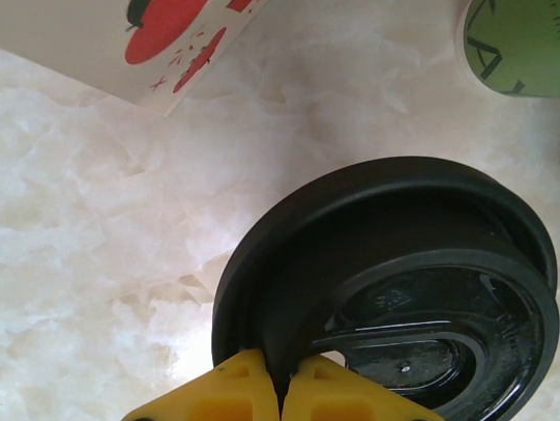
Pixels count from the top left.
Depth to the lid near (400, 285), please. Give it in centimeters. About 8.3 cm from the camera.
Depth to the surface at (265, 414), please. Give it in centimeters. About 6.5 cm from the camera.
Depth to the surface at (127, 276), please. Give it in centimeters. About 23.5 cm from the camera.
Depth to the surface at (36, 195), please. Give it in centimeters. About 22.2 cm from the camera.
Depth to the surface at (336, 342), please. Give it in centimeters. About 8.3 cm from the camera.
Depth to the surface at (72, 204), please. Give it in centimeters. About 22.5 cm from the camera.
